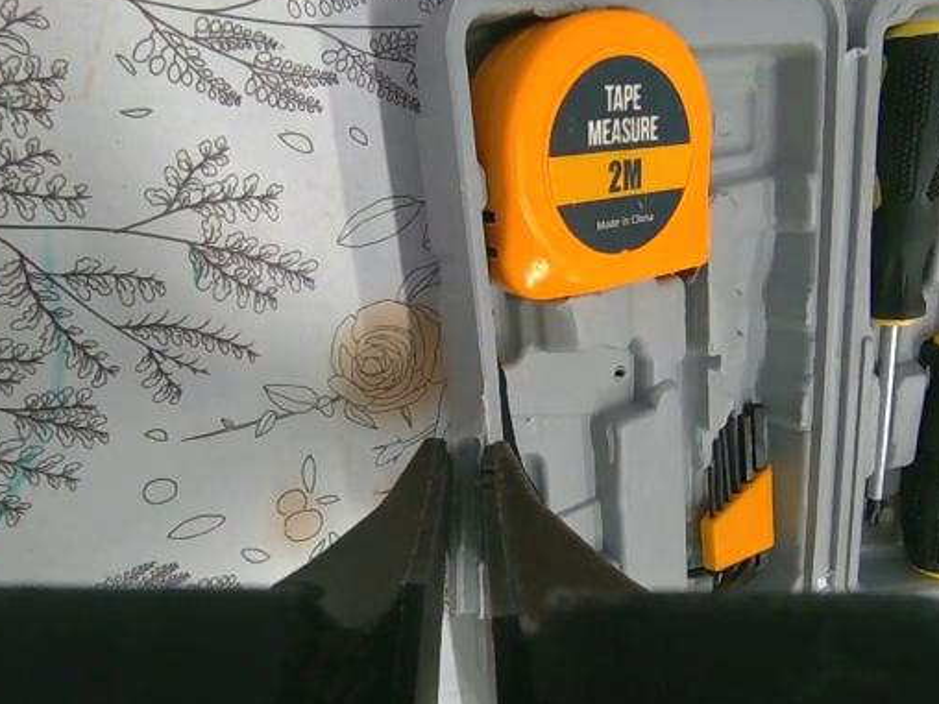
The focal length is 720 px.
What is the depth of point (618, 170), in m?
0.151
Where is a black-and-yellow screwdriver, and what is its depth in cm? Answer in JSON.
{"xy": [923, 93], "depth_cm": 19.8}
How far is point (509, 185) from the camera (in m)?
0.141
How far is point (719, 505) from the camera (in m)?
0.218
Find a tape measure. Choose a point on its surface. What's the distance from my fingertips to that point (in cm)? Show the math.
Where the fingertips would meet: at (463, 456), depth ≈ 14.9 cm
Tape measure: at (590, 102), depth ≈ 14.3 cm
Forward = object depth - fingertip depth = 14.3 - 14.9 = -0.6 cm
Right of the fingertips ≈ 2.6 cm
Down from the fingertips ≈ -7.1 cm
Straight-line distance = √(forward² + right² + down²) = √((-0.6)² + 2.6² + (-7.1)²) = 7.6 cm
